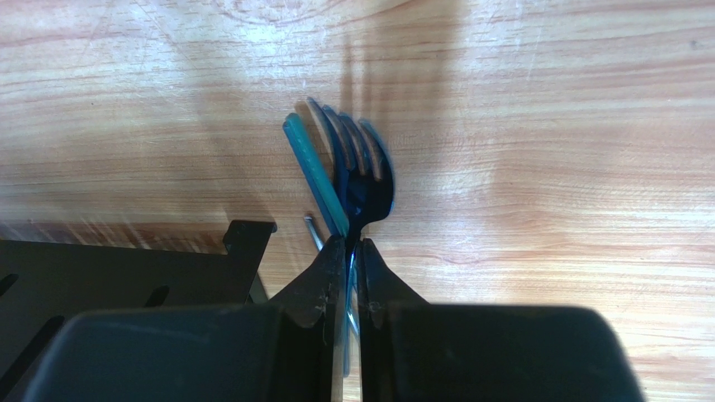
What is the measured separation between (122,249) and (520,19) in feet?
0.53

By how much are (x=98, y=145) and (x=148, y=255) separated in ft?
0.15

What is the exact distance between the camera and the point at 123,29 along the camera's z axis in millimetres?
105

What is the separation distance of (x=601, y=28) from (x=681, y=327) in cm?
16.3

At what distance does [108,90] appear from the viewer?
120mm

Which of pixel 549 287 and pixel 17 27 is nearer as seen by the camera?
pixel 17 27

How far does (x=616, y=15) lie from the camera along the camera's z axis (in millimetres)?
88

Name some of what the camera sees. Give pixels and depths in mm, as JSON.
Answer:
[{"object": "teal stick", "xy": [312, 167], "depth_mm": 127}, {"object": "dark plastic fork", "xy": [362, 171], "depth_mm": 129}]

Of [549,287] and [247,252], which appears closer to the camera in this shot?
[247,252]

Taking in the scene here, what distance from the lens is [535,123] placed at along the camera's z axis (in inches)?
4.32

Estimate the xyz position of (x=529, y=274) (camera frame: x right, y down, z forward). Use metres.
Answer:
(0.078, 0.033, 0.159)

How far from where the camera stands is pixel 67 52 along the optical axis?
11.2 centimetres

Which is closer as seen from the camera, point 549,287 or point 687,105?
point 687,105

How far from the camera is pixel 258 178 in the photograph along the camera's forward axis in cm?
13.9

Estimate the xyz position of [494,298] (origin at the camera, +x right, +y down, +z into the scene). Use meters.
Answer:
(0.069, 0.048, 0.174)

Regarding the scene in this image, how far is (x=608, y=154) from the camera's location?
0.11m

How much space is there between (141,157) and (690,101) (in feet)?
0.59

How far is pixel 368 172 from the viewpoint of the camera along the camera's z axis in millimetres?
129
